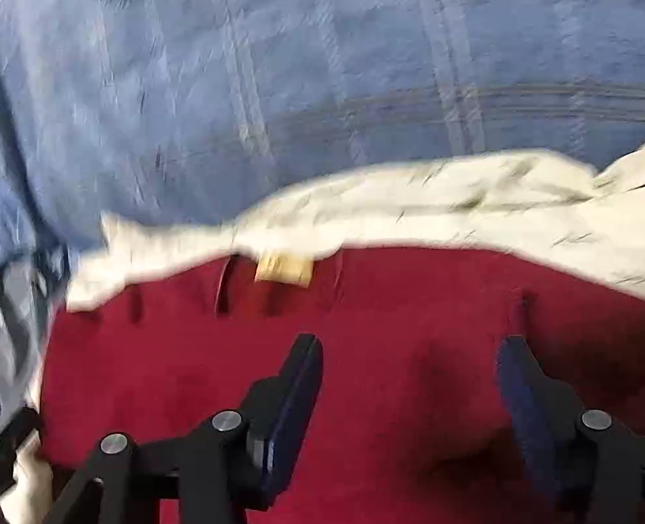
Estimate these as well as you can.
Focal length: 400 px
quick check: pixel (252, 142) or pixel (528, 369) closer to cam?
pixel (528, 369)

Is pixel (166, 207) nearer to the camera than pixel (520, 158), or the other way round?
pixel (520, 158)

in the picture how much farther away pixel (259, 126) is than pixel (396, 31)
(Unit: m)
~0.072 m

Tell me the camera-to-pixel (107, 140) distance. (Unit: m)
~0.376 m

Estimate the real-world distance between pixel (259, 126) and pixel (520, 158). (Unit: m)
~0.201 m

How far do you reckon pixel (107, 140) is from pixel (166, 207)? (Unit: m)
~0.105 m

